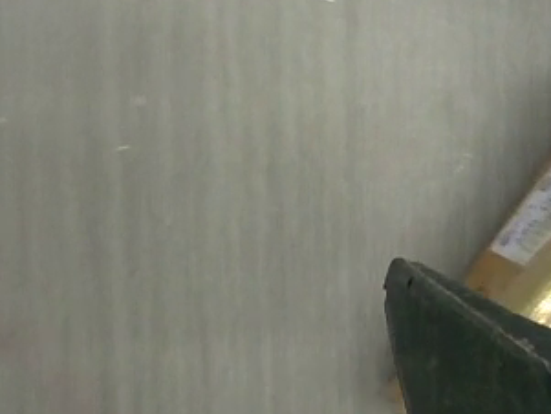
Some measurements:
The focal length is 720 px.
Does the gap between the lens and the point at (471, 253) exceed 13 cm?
yes
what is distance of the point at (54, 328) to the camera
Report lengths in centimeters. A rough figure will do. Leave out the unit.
32
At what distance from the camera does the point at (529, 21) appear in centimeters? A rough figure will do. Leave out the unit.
31
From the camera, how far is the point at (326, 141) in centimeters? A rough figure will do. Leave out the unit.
31
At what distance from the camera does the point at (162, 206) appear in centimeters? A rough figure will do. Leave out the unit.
31
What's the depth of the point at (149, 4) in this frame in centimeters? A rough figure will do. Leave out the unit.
30
